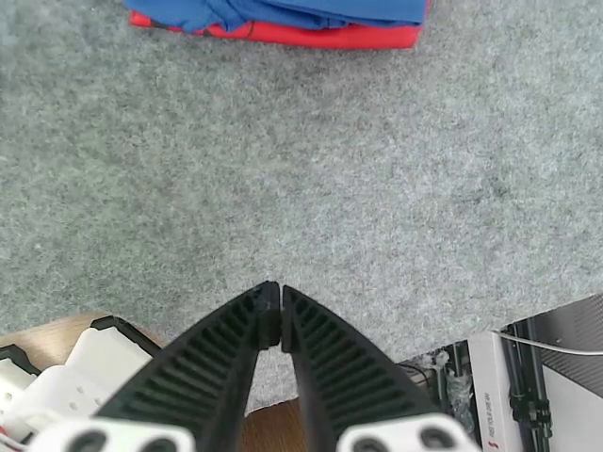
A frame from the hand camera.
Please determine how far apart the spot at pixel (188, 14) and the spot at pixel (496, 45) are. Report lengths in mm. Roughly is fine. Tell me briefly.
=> I get 188 millimetres.
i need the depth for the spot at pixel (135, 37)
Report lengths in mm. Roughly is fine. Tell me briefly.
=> Estimated at 218 millimetres.
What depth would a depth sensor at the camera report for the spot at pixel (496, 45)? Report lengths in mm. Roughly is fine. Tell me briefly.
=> I'd say 269 millimetres.
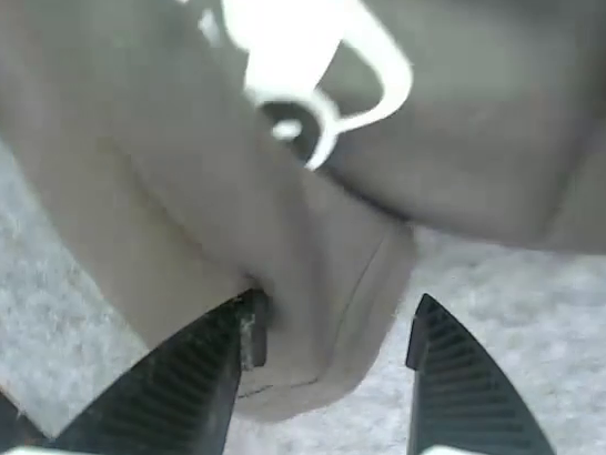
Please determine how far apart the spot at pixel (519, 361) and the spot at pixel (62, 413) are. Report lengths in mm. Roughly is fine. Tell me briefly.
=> I get 189 millimetres.
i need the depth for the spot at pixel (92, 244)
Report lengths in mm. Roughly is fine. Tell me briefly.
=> Estimated at 160 millimetres.
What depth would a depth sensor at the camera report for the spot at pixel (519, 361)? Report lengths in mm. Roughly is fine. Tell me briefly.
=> I'd say 190 millimetres.
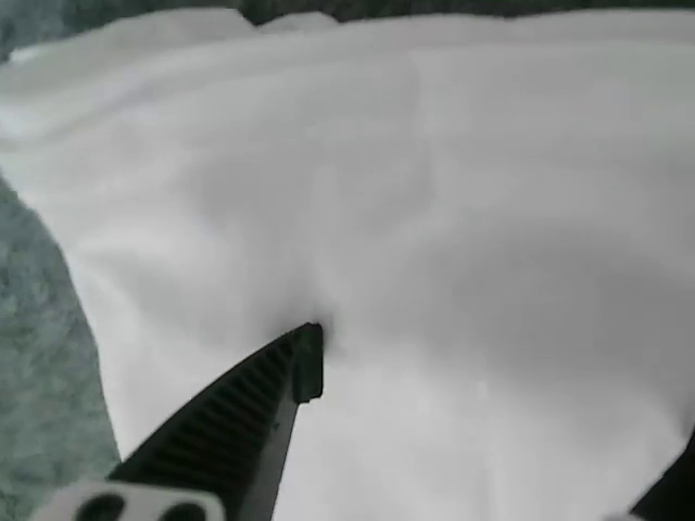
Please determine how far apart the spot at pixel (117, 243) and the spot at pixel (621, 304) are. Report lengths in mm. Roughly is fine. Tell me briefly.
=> I get 137 millimetres.
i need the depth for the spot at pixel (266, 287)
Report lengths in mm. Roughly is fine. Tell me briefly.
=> Estimated at 143 millimetres.
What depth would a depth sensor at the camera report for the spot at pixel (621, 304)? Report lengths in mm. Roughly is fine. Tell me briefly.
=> I'd say 124 millimetres.
